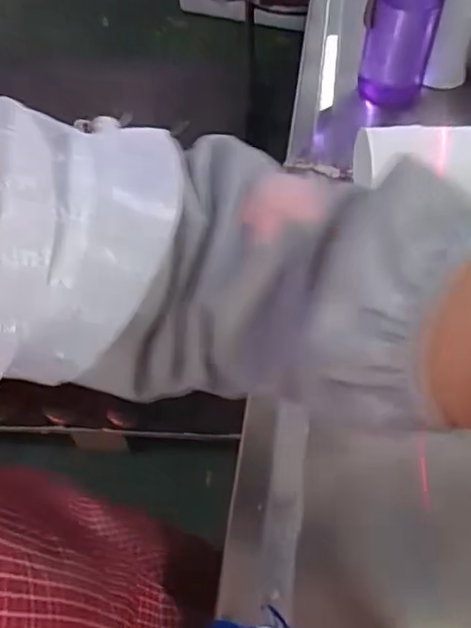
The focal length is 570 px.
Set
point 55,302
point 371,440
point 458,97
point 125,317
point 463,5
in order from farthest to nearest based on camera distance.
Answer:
1. point 458,97
2. point 463,5
3. point 371,440
4. point 125,317
5. point 55,302

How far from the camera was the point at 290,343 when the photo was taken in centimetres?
21.3

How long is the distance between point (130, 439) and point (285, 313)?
0.908 meters

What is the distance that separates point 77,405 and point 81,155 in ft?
2.461

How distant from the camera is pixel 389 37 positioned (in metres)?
0.589

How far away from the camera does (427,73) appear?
63.0 cm

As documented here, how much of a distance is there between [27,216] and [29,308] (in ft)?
0.110

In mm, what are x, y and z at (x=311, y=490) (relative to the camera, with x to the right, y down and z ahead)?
(52, 122, 391)

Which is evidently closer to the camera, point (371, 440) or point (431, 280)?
point (431, 280)

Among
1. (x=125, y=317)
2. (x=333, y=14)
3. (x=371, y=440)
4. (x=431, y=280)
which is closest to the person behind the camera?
(x=431, y=280)

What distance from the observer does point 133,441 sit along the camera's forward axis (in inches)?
41.88

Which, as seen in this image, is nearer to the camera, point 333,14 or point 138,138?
point 138,138

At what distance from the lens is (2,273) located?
204 mm

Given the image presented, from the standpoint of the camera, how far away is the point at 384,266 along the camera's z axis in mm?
191

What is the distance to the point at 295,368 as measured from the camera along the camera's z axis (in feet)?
0.707

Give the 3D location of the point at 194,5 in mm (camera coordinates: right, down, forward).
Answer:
(-145, -1111, 2063)

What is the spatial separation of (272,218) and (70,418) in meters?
0.825

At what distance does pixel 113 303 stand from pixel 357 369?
0.100 meters

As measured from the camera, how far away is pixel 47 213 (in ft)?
0.687

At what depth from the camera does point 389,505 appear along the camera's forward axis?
1.289 ft

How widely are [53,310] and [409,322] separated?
131 mm

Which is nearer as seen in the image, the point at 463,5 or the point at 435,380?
the point at 435,380

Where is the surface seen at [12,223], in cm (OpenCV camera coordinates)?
(-7.7, -3.2, 20.2)
